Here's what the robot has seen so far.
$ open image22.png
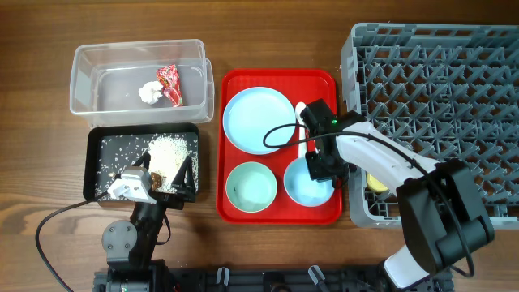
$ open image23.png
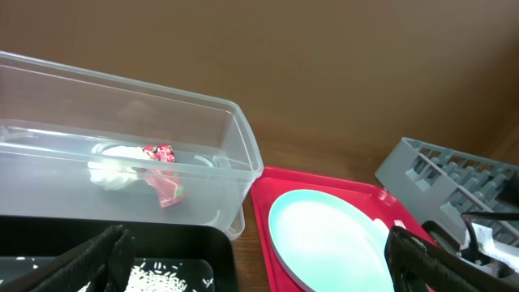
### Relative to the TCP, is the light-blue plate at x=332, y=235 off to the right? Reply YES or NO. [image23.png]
YES

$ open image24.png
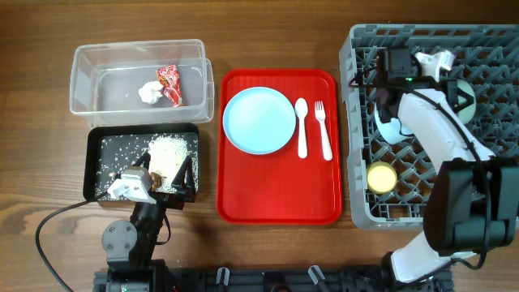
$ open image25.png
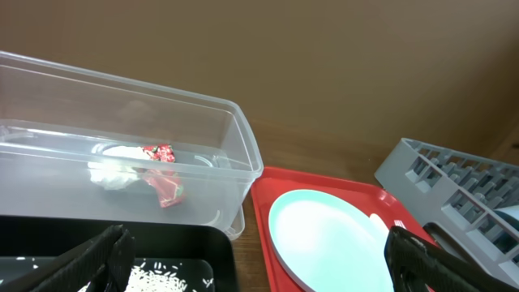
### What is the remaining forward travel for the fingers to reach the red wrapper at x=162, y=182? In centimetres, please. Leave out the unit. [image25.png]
13.1

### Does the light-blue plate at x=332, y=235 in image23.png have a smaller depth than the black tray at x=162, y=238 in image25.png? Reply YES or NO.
NO

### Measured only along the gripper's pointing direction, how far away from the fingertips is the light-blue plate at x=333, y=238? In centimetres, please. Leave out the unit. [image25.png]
20.1

